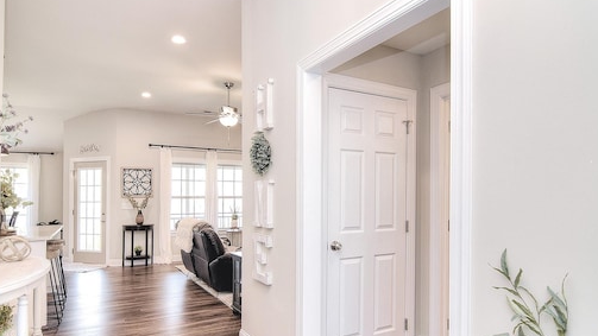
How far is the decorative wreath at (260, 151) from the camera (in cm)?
289.6
